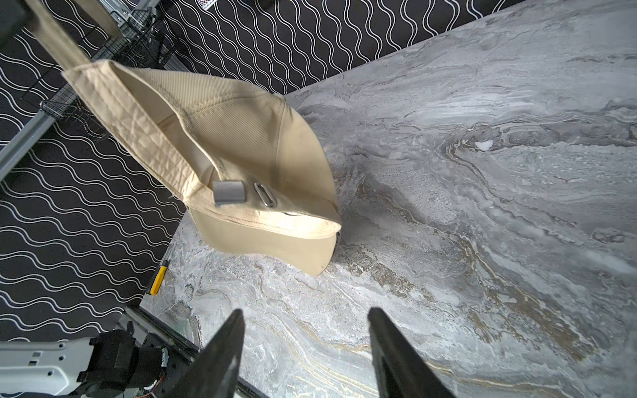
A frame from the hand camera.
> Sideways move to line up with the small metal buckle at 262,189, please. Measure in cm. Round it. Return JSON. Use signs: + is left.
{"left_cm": 4}
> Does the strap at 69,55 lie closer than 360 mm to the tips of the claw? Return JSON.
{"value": true}
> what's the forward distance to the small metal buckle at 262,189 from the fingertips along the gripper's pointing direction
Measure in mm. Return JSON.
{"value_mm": 116}
